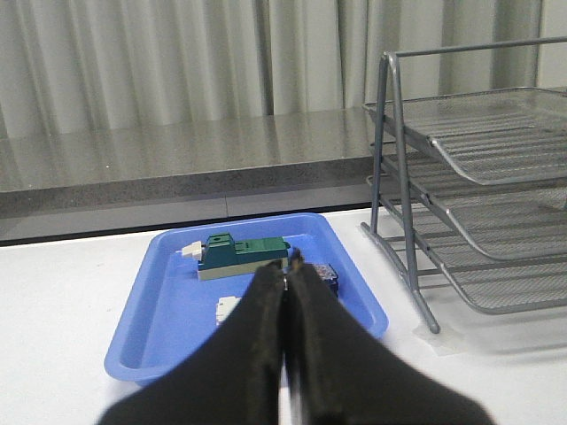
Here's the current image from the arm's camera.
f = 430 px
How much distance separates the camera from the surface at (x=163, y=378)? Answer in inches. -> Approximately 2.7 in
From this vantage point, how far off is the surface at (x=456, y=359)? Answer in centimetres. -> Approximately 39.9 cm
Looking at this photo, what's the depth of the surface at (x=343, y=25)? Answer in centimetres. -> Approximately 124.6 cm
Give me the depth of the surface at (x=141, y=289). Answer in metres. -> Approximately 0.507 m
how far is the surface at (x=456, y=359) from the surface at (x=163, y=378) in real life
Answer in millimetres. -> Approximately 394 mm
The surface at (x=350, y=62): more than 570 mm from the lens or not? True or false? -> True
